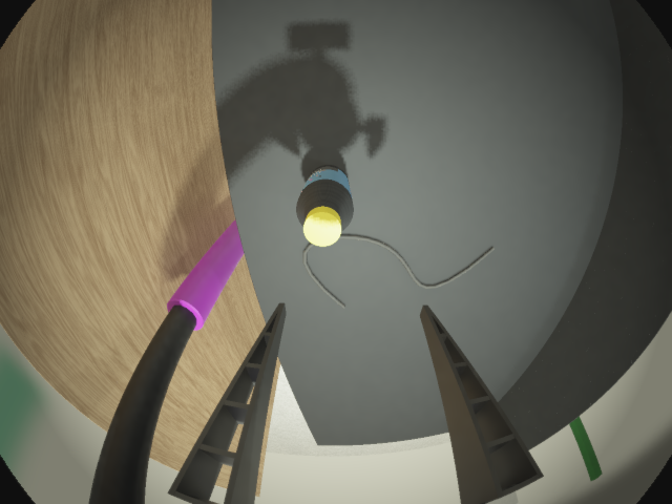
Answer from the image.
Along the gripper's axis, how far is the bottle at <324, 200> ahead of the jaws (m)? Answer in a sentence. Along the gripper's pointing direction, the bottle at <324, 200> lies ahead of the fingertips by 0.101 m.
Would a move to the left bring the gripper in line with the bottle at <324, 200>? yes
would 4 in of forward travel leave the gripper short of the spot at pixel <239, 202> yes
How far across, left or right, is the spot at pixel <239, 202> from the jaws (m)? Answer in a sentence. The lateral move that lines the hand up with the spot at pixel <239, 202> is 0.151 m to the left.
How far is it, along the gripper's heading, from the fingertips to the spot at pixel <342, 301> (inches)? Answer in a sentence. Only counting the approach direction, the spot at pixel <342, 301> is forward of the fingertip plane by 8.8 in.
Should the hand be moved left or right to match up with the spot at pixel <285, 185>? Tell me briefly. The spot at pixel <285, 185> lies to the gripper's left.
